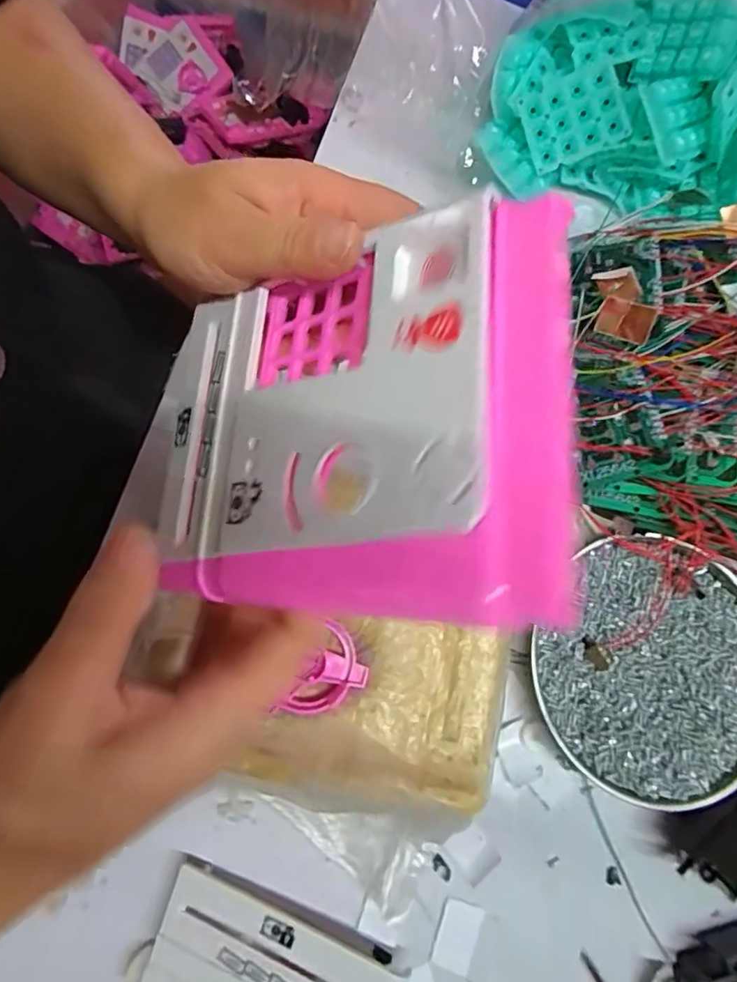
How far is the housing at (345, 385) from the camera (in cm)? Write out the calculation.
Edge pixels: (114, 518), (576, 518)
Actual span ≈ 16.1 cm
Apparent span = 576 - 114 = 462 px
Focal length ≈ 540 px
Depth = focal length × actual span / apparent span = 540 × 16.1 / 462 = 18.8 cm
